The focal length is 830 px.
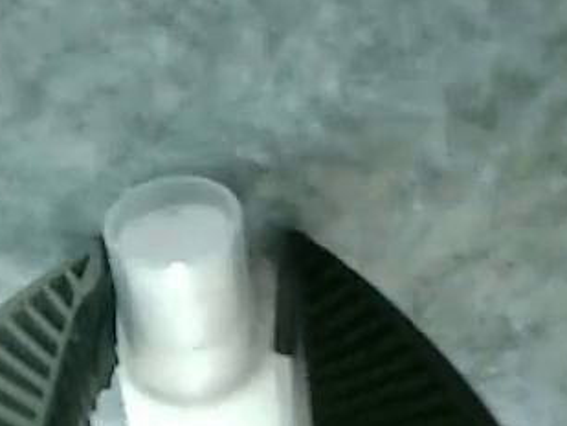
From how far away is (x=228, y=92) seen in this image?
101 millimetres

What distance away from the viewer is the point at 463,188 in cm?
12.3

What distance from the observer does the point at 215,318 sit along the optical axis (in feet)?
0.367

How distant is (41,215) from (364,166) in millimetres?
44

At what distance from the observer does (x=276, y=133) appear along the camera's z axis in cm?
10.7

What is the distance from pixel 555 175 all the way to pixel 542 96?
1.6cm

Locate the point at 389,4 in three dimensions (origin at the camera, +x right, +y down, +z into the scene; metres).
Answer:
(0.013, -0.025, 0.099)

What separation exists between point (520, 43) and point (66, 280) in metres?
0.067

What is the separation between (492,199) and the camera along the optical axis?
0.126 metres

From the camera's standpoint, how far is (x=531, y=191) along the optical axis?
0.417 ft

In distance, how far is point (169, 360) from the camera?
0.116 meters

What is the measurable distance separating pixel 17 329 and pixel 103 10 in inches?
1.68

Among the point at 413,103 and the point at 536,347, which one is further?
the point at 536,347

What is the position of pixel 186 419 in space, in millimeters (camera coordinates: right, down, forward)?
(-14, 30, 121)

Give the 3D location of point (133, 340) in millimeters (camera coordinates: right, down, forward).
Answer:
(-21, 18, 117)

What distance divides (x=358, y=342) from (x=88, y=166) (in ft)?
0.134

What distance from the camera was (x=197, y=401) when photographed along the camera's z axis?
120mm

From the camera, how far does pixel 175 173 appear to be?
0.350 feet

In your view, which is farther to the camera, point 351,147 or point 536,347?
point 536,347

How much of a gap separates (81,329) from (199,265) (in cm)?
1.8
